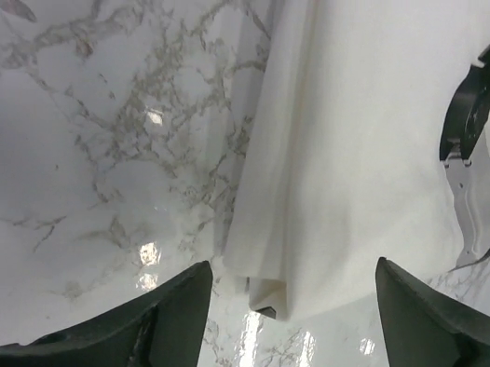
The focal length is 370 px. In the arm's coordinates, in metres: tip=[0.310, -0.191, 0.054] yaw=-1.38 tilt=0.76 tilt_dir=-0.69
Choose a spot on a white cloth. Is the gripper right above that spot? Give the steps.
White cloth: pixel (345, 188)
Spot straight below the gripper: (256, 245)
Error right in the picture ~ 0.038 m
Error up in the picture ~ 0.024 m
Picture right, in the arm's axes = (cos(yaw), sin(yaw)) = (cos(-1.38), sin(-1.38)) = (0.190, -0.982)
Picture up, in the arm's axes = (-sin(yaw), cos(yaw)) = (0.982, 0.190)
Move = error right * picture right + error up * picture up = 0.038 * (0.190, -0.982) + 0.024 * (0.982, 0.190) = (0.031, -0.033) m
Target = tip + move = (0.310, -0.191) + (0.031, -0.033) = (0.341, -0.224) m
Distance to move = sqrt(0.031**2 + (-0.033)**2) = 0.045 m
Lined up (within 0.02 m)? 0.045 >= 0.02, so no
